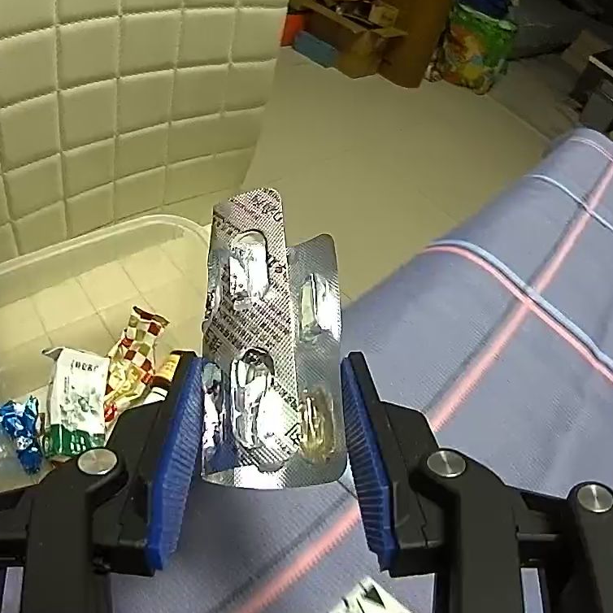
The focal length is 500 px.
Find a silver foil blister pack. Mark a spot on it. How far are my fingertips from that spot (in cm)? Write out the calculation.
Where the fingertips would meet: pixel (275, 388), depth ~ 12.9 cm
Silver foil blister pack: pixel (275, 428), depth ~ 10.3 cm
Ahead = object depth - fingertip depth = 10.3 - 12.9 = -2.6 cm
Right of the fingertips ~ 0.0 cm
Down from the fingertips ~ 0.2 cm
Straight-line distance = sqrt(ahead**2 + right**2 + down**2) = sqrt((-2.6)**2 + 0.0**2 + 0.2**2) = 2.6 cm
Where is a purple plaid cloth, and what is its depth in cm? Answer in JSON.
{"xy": [532, 332], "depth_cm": 25.6}
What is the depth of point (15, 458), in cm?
39.3
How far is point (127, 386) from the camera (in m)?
0.451
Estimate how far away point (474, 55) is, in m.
2.316
